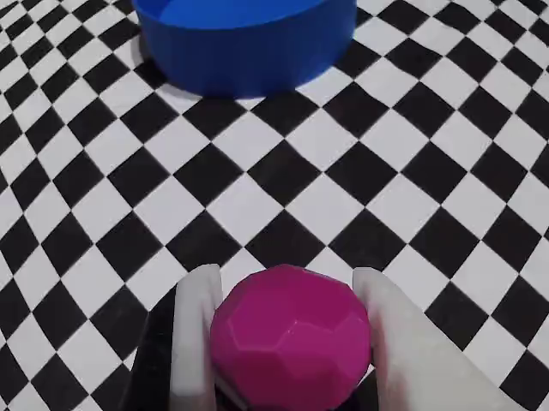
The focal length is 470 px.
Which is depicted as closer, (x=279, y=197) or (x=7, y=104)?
(x=279, y=197)

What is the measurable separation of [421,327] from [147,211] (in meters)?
0.116

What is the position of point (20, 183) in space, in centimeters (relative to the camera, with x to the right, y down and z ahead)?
(-12.9, -0.8, 17.2)

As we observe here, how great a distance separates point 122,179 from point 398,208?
0.345ft

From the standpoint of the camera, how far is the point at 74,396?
0.135 m

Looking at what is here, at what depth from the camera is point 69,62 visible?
20.1cm

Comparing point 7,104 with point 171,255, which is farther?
point 7,104

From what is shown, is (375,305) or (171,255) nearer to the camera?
(375,305)

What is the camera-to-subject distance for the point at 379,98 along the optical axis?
18.7cm

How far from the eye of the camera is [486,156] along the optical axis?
0.578ft

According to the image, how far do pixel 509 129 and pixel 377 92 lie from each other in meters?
0.059

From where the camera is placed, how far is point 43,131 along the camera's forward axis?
183mm

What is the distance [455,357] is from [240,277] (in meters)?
0.094

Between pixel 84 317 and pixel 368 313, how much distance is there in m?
0.108

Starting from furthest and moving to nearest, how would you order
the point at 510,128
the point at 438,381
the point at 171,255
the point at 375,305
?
the point at 510,128 → the point at 171,255 → the point at 375,305 → the point at 438,381

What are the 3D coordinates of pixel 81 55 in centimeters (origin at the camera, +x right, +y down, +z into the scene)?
(-11.5, -7.5, 20.3)

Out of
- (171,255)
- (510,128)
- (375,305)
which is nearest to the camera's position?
(375,305)

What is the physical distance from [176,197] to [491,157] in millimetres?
123

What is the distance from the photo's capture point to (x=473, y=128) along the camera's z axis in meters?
0.181

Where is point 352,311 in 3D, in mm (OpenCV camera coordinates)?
(9, 21, 89)

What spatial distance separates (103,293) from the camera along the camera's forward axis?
5.97 inches

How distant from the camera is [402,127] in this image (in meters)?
0.181

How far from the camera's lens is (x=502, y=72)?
19.4 cm
